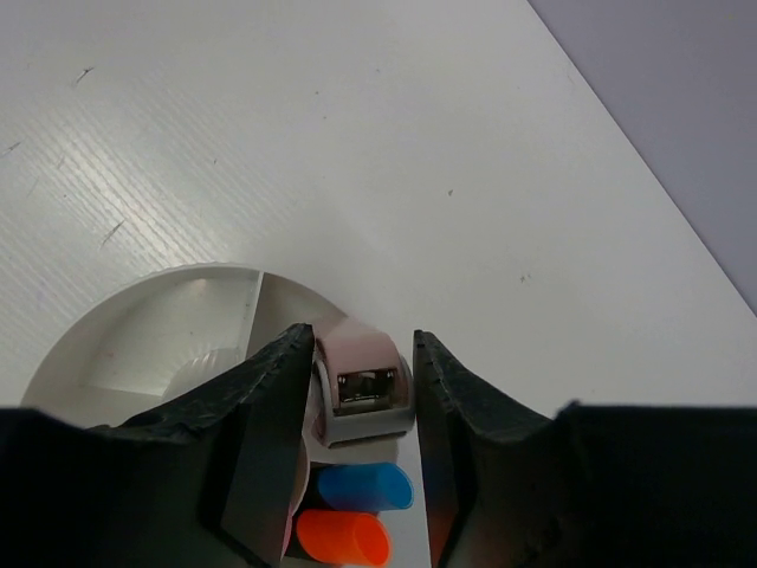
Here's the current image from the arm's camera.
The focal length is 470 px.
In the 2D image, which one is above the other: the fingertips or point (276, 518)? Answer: The fingertips.
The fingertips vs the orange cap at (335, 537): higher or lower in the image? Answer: Higher.
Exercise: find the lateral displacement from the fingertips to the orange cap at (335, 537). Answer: 0.011 m to the left.
